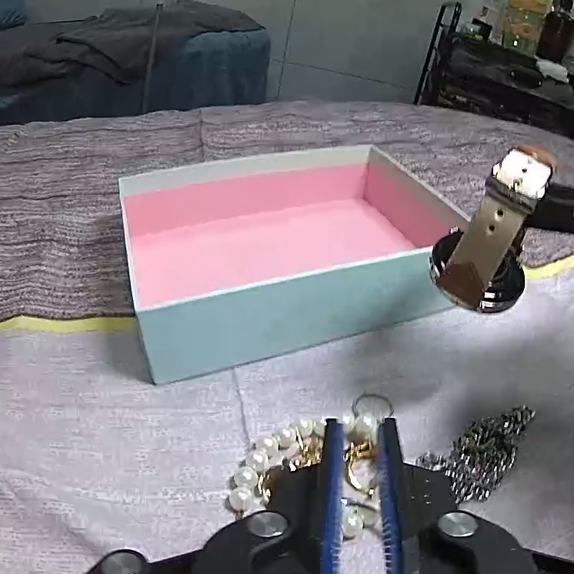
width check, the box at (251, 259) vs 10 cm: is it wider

Yep

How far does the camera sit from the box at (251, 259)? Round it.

Roughly 31 cm from the viewpoint.

